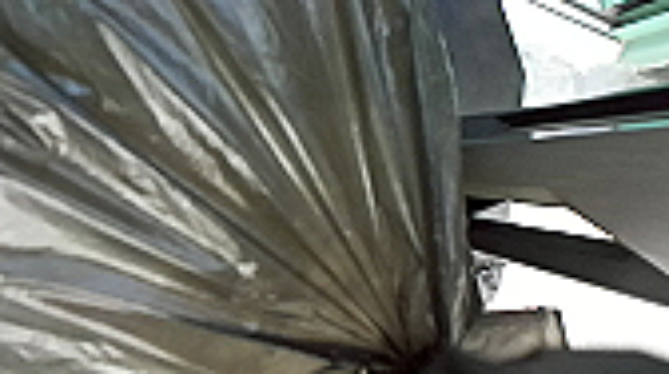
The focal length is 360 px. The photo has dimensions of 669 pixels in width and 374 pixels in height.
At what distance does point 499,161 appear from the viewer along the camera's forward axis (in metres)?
0.190

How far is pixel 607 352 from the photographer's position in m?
0.072

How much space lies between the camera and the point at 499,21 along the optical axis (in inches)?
22.05

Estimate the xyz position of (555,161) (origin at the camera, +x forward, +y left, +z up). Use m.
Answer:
(0.175, -0.107, 0.013)

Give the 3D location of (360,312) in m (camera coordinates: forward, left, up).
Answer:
(0.130, -0.009, -0.045)

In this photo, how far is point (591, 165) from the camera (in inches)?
6.51

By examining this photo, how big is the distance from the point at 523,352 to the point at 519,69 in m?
0.551

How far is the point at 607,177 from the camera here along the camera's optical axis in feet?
0.525

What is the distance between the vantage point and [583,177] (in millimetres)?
166

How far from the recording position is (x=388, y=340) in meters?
0.130

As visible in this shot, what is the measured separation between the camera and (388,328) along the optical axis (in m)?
0.130

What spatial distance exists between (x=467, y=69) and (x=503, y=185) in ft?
1.326

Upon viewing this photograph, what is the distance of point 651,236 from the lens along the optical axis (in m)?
0.148

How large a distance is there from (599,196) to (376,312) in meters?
0.115

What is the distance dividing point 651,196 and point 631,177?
0.012 m

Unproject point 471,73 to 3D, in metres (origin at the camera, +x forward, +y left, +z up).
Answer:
(0.538, -0.205, 0.170)

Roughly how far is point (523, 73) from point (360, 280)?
22.71 inches

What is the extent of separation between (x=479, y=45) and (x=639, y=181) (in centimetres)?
45.7
